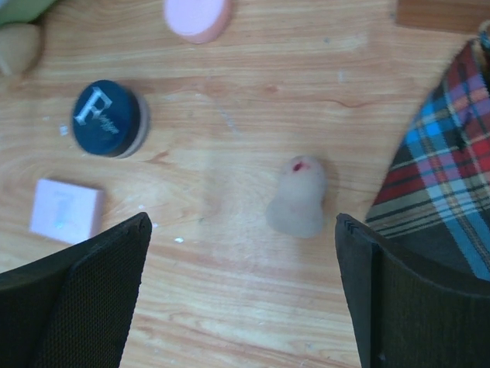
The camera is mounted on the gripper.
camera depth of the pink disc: 0.260 m
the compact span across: 0.066 m
